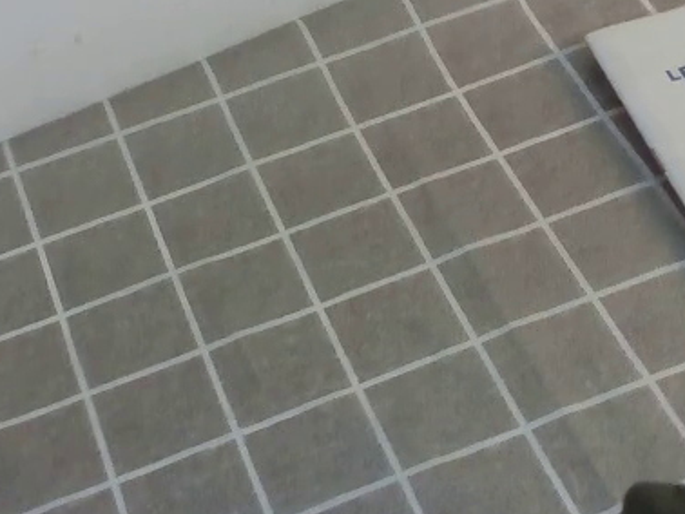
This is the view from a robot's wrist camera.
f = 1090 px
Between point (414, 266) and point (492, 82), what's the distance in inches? Point (414, 266) and point (492, 82) are 5 inches apart.
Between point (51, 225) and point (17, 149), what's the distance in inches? Point (51, 225) and point (17, 149) are 2 inches apart.
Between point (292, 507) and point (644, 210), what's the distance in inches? Point (292, 507) and point (644, 210) are 8 inches apart.
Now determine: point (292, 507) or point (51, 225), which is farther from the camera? Out of point (292, 507) and point (51, 225), the one further from the camera is point (51, 225).
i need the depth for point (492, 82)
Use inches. The camera is separated from point (492, 82) by 21 inches.
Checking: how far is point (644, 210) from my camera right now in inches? From the viewpoint of this photo, point (644, 210) is 19 inches away.
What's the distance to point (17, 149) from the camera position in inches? Along the camera's viewing axis, point (17, 149) is 21 inches out.
